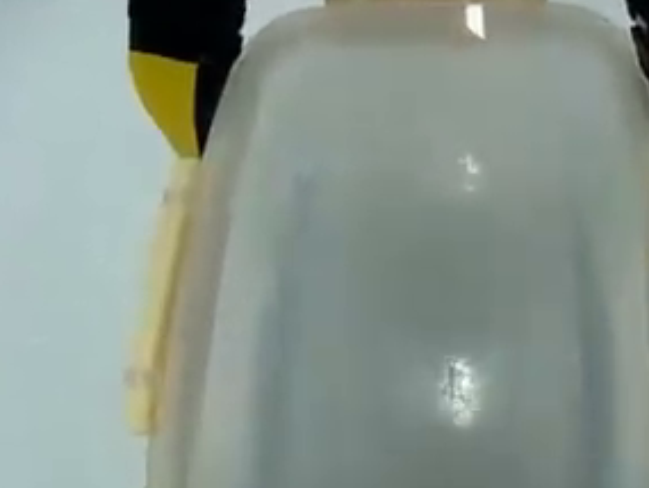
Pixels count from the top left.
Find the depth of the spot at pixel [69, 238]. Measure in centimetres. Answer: 22.0 centimetres.
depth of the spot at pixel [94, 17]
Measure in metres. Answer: 0.325 metres.
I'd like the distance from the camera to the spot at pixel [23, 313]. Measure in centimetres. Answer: 21.1 centimetres.
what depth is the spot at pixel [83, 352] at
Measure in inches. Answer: 7.4 inches.
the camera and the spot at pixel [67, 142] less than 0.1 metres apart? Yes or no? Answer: No.
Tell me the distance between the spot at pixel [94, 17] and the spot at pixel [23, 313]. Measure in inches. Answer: 9.5 inches.
